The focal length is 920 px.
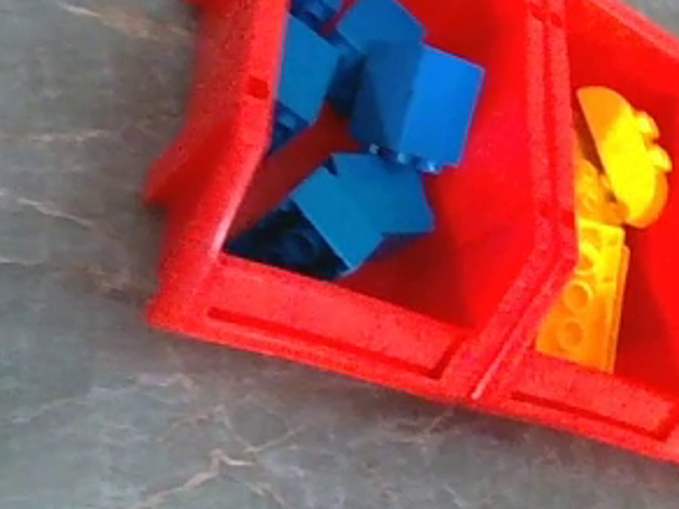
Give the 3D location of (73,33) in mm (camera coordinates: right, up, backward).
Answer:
(-93, 77, -327)

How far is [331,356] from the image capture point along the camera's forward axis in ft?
0.988

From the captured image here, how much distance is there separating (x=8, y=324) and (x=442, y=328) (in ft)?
0.456

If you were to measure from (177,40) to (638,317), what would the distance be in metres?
0.234

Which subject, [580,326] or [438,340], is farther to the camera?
[580,326]

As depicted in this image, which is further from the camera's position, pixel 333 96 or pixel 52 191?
pixel 333 96

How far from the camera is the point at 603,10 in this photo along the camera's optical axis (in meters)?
0.382

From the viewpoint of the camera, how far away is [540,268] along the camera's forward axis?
1.011 ft

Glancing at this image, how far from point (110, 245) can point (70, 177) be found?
0.026 meters

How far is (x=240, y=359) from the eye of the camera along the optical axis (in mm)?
318

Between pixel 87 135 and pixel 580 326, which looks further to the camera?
pixel 580 326

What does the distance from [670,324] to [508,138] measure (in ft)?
0.418

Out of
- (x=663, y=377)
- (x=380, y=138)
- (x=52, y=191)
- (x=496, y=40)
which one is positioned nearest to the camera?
(x=52, y=191)

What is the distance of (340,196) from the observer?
0.992ft

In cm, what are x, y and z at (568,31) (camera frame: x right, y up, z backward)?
(9.9, 9.6, -39.2)

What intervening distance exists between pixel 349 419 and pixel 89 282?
0.105m

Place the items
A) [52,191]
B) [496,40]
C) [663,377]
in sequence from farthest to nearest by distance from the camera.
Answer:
[663,377], [496,40], [52,191]

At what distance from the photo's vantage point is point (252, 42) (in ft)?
0.873

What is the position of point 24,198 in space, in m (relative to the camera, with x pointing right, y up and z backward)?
(-0.100, 0.018, -0.295)

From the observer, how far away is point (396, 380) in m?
0.314

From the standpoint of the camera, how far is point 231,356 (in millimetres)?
316

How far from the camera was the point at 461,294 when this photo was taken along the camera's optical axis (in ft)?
1.079

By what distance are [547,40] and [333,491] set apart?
18.7 cm
